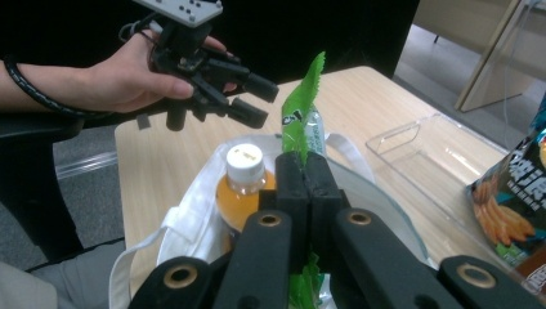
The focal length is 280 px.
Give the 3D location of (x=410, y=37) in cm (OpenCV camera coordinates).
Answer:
(116.3, -100.2, 234.8)

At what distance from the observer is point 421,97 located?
1697 mm

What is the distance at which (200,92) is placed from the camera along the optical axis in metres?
0.290

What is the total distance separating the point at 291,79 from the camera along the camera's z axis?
1.501 m

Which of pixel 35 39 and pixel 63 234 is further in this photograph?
pixel 35 39

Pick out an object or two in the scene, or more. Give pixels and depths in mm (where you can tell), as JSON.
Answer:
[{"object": "packet", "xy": [303, 112]}, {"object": "bottle", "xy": [241, 180], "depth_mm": 223}]

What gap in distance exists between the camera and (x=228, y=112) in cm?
29.6

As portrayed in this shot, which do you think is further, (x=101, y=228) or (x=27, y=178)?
(x=101, y=228)

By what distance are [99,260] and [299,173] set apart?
0.401m

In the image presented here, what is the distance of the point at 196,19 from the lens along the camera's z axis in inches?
10.24

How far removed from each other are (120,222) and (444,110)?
175.3 cm

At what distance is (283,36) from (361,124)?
0.947 meters

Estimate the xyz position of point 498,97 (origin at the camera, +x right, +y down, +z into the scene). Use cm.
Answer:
(130.6, -34.2, 159.8)

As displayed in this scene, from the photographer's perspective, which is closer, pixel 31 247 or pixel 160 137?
pixel 160 137

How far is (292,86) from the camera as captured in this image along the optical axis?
2.033 feet

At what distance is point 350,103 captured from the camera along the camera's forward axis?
22.59 inches

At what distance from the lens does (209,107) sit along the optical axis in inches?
11.27

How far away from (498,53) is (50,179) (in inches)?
70.19
